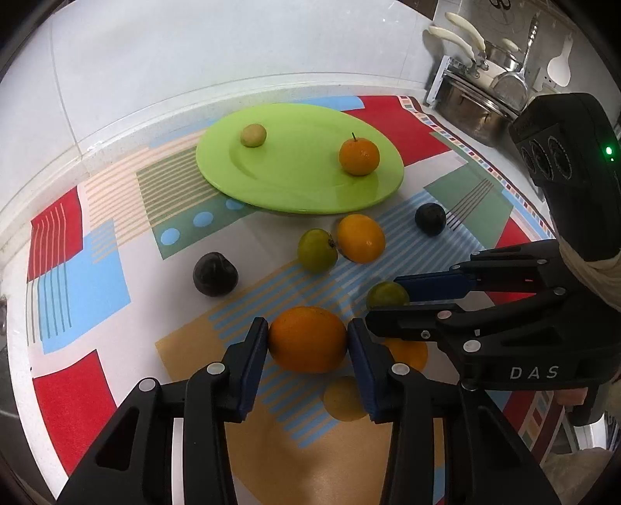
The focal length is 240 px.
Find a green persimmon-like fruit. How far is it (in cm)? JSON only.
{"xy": [317, 249], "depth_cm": 15.0}
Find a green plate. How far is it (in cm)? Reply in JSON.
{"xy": [287, 187], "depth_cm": 20.1}
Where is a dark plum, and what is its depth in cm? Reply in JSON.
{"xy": [215, 274], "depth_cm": 13.3}
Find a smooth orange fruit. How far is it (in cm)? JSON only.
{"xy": [361, 238], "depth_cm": 15.6}
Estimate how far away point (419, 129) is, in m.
0.350
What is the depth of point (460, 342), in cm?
7.4
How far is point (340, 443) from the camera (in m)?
0.108
